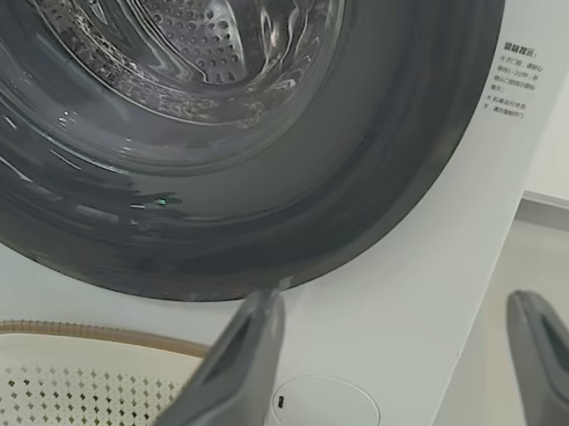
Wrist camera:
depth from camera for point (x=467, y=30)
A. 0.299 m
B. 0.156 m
A.

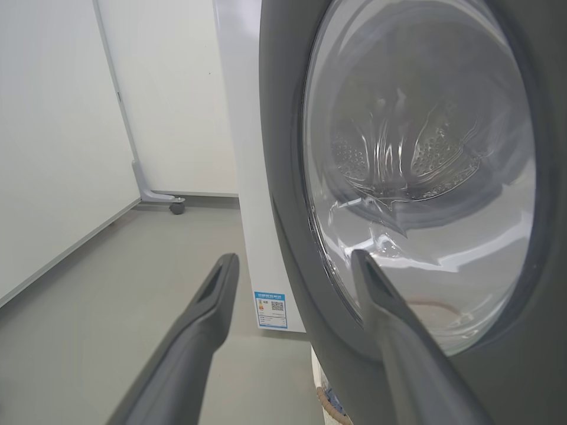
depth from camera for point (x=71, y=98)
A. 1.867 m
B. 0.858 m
B.

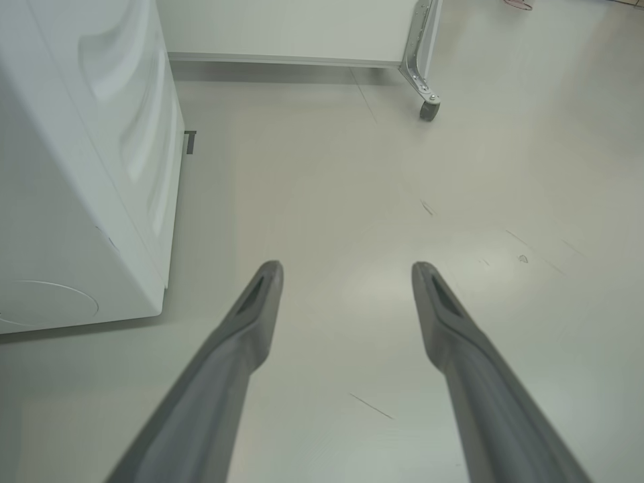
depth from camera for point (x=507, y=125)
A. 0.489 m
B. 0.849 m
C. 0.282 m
B.

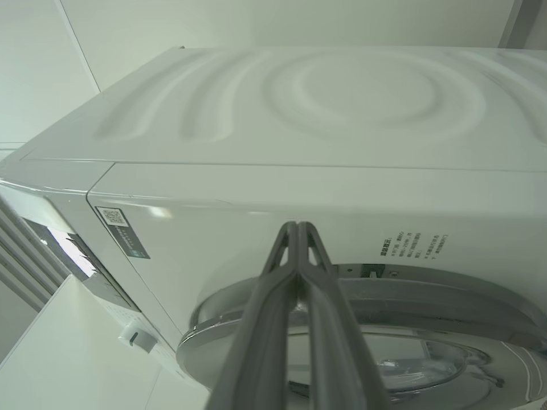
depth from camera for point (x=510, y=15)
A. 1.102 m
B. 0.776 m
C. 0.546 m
C.

